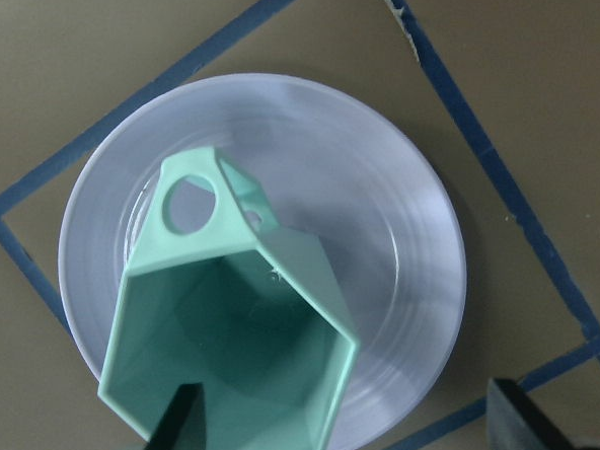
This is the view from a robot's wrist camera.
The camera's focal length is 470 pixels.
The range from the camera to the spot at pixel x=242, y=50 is 23.4 cm.
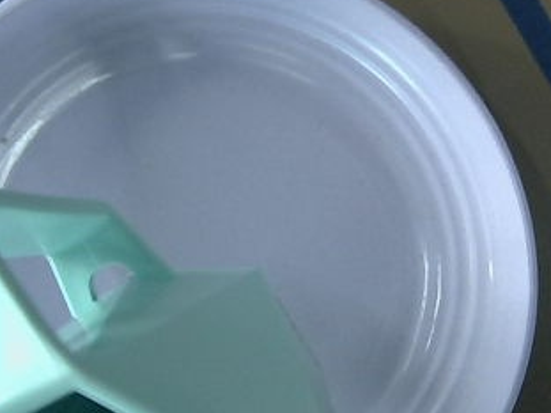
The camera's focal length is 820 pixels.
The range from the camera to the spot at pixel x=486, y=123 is 23.3 cm.
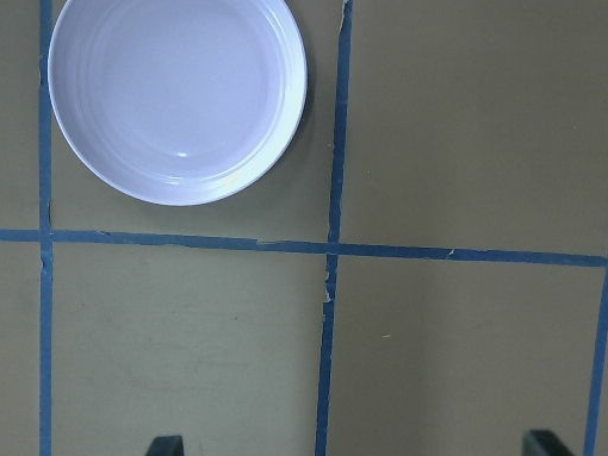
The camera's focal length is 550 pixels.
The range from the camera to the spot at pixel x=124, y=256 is 47.3 cm.
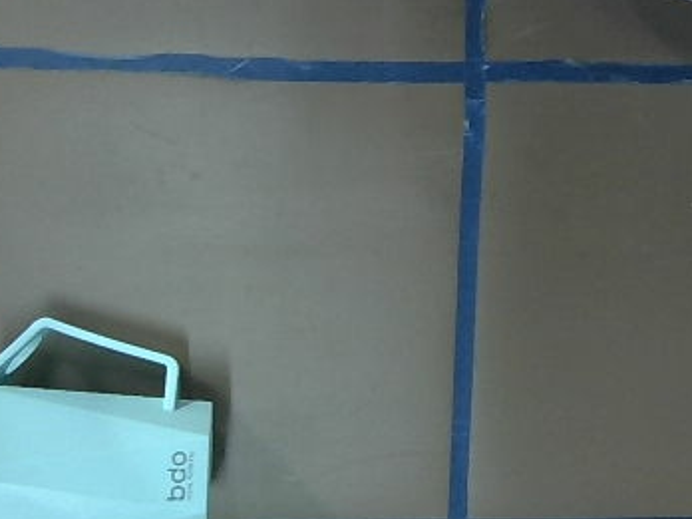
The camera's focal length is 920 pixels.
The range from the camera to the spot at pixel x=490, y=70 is 42.9 cm.
